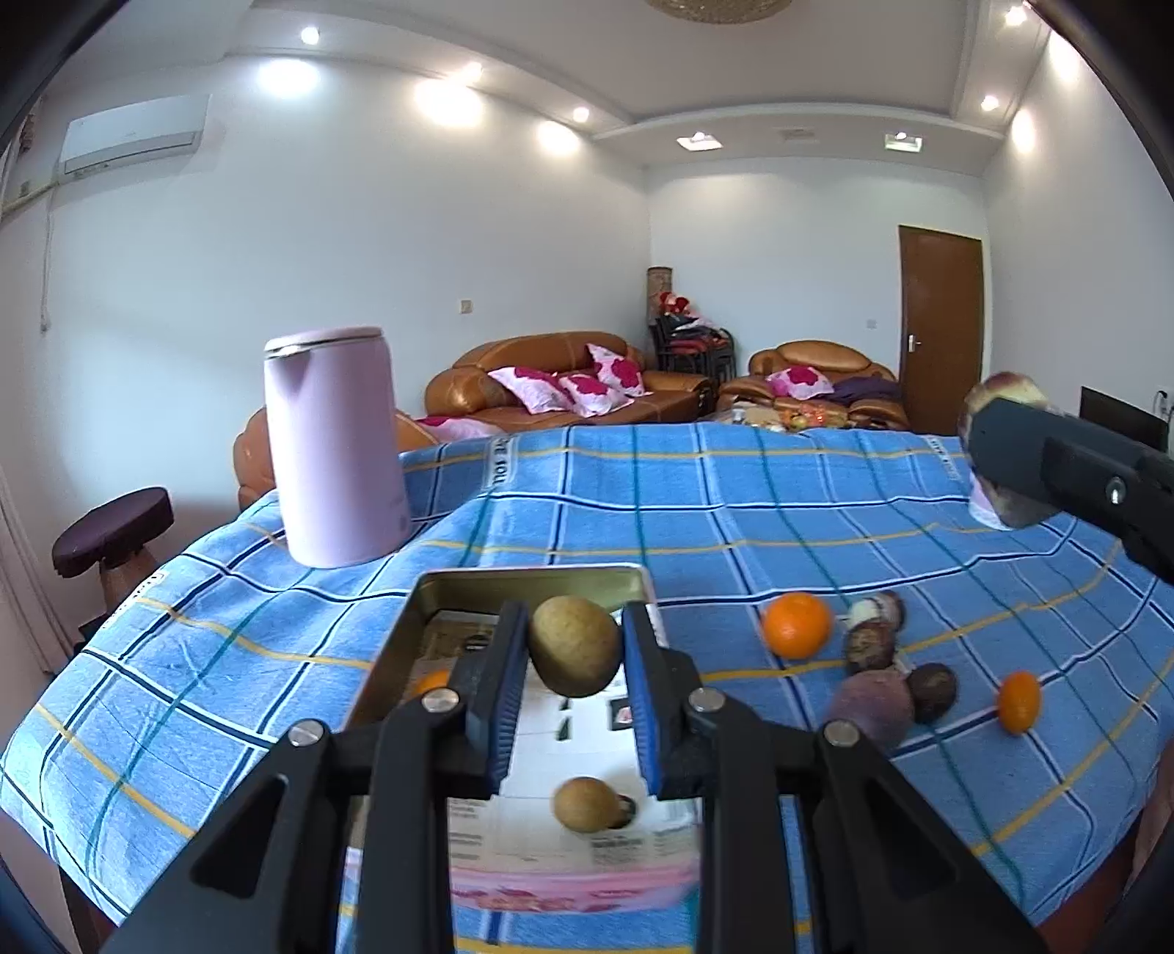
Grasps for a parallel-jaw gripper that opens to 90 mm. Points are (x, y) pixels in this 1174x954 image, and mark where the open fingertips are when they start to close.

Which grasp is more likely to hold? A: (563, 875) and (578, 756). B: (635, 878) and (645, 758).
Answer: A

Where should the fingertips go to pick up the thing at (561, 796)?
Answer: [[580, 773], [596, 856]]

